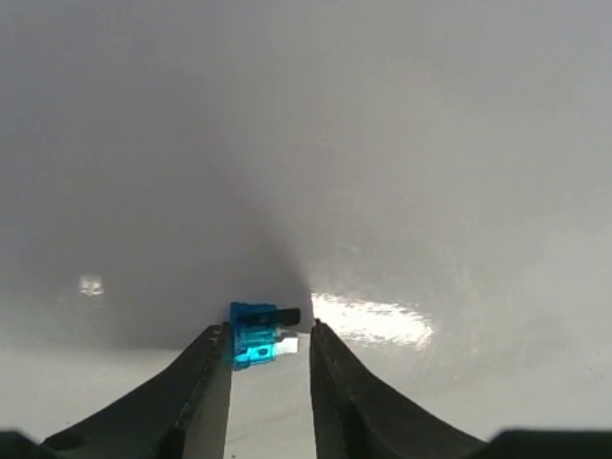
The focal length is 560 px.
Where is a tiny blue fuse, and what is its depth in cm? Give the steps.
Position in the image: (259, 324)
Edges: (265, 304), (265, 363)
Span in the image = 363 − 304 = 59 px
True span ≈ 1.7 cm
Depth = focal length × true span / span in the image = 560 × 1.7 / 59 = 16.1 cm
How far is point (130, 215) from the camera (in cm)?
13.5
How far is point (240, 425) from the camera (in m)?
0.167
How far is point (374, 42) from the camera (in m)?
0.127
